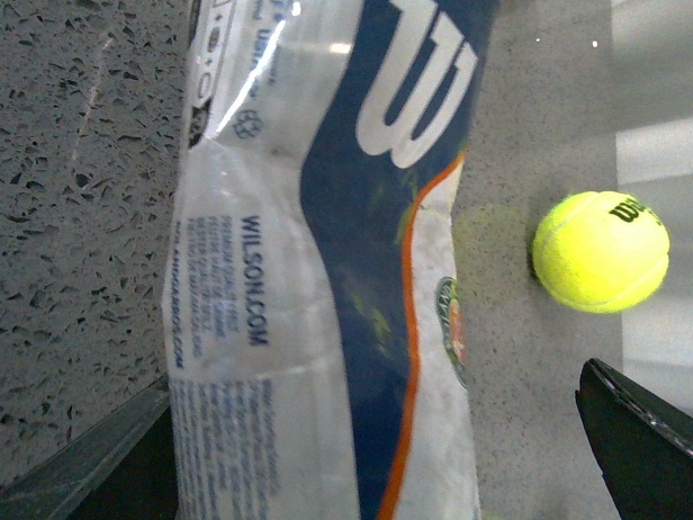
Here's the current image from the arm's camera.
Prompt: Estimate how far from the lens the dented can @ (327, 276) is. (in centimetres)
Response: That's 7.2 centimetres.

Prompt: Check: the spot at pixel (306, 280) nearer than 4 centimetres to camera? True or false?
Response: false

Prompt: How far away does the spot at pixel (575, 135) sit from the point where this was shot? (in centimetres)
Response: Approximately 32.7 centimetres.

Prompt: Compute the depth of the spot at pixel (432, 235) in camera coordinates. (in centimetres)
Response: Roughly 10.0 centimetres.

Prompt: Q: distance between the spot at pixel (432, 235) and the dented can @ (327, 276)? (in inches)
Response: Around 1.4 inches.

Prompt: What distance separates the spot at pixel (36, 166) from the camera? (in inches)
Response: The camera is 3.8 inches from the spot at pixel (36, 166).

